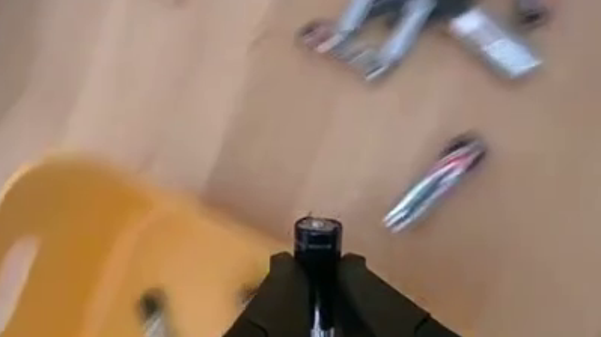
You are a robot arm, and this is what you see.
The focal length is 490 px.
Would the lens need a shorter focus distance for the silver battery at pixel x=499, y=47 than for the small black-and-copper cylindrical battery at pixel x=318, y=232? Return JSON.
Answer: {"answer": "no"}
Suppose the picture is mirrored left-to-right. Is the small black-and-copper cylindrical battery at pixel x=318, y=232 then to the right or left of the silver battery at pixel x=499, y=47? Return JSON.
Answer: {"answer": "right"}
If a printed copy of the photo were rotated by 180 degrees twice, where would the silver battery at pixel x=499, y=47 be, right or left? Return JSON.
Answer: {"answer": "right"}
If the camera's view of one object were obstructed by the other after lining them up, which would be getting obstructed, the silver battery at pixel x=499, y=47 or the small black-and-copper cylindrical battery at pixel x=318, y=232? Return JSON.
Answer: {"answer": "the silver battery"}
